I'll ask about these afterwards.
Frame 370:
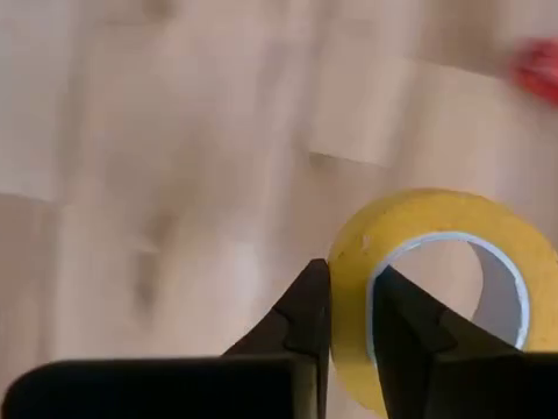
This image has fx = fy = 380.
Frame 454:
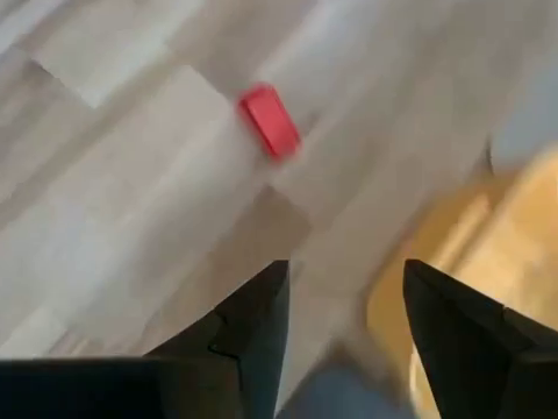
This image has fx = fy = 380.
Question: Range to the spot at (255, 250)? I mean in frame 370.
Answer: Roughly 18.1cm

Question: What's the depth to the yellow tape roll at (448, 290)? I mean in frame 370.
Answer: Roughly 18.3cm

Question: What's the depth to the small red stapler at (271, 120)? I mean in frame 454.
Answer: Roughly 19.5cm

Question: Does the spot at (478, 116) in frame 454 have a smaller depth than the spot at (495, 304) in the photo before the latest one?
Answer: No

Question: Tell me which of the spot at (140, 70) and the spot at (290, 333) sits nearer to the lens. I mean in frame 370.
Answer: The spot at (290, 333)

